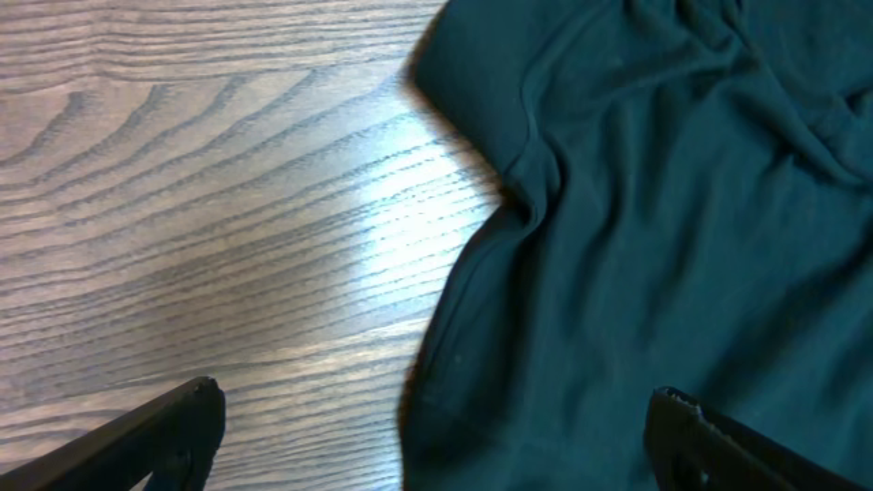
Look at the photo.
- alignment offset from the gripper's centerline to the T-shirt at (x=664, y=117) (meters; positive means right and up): [0.119, 0.031]
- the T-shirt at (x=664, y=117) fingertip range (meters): 0.207
